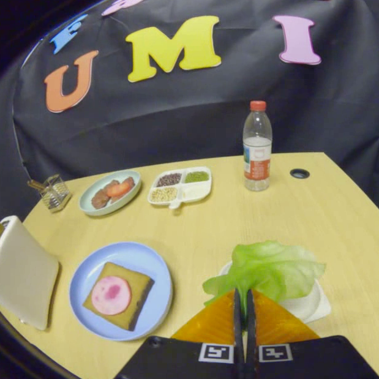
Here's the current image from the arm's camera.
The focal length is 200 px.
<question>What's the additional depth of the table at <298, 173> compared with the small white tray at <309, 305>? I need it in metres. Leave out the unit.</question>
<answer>0.322</answer>
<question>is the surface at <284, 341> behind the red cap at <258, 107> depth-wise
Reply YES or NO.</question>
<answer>NO</answer>
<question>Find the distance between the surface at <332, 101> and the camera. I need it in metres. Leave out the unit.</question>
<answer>0.562</answer>
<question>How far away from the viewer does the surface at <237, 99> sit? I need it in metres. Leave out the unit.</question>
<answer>0.652</answer>
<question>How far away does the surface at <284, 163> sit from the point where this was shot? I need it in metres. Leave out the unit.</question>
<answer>0.556</answer>
